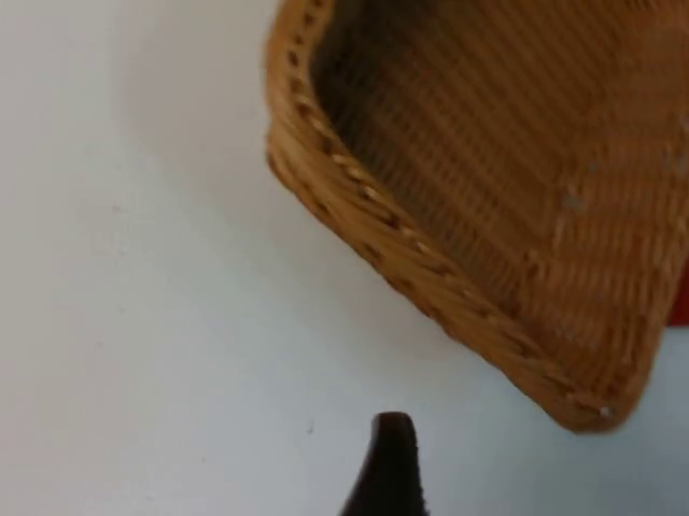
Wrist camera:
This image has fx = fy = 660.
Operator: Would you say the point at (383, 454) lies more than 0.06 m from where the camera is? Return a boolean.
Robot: True
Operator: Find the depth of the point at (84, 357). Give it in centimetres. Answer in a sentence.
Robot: In this image, the depth of the point at (84, 357) is roughly 21.7 cm.
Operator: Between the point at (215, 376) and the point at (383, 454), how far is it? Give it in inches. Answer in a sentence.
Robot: The vector from the point at (383, 454) to the point at (215, 376) has a length of 5.9 in.
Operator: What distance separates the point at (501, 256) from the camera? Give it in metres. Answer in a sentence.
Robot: The z-distance from the camera to the point at (501, 256) is 0.310 m.
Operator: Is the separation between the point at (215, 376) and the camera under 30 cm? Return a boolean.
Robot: True
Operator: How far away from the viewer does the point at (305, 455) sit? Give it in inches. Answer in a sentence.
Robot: The camera is separated from the point at (305, 455) by 10.0 in.
